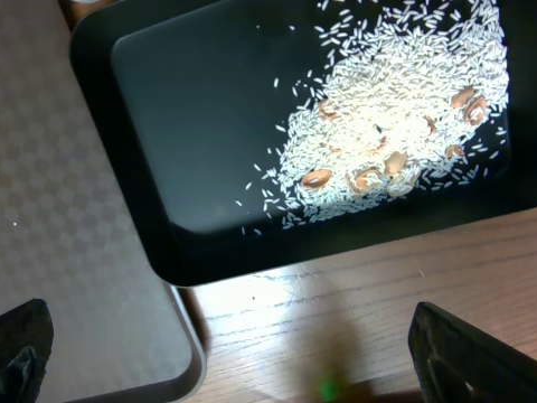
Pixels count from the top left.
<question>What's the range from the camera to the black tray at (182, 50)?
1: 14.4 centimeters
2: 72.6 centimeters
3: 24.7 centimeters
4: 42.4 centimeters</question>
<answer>3: 24.7 centimeters</answer>
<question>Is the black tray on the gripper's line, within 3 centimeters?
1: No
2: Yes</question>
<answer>1: No</answer>
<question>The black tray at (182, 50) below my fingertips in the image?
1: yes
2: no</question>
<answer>2: no</answer>
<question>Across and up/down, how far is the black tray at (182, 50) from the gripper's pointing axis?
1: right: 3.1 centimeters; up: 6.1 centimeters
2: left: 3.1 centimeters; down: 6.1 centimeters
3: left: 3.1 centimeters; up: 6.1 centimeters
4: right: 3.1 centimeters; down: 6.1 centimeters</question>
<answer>3: left: 3.1 centimeters; up: 6.1 centimeters</answer>
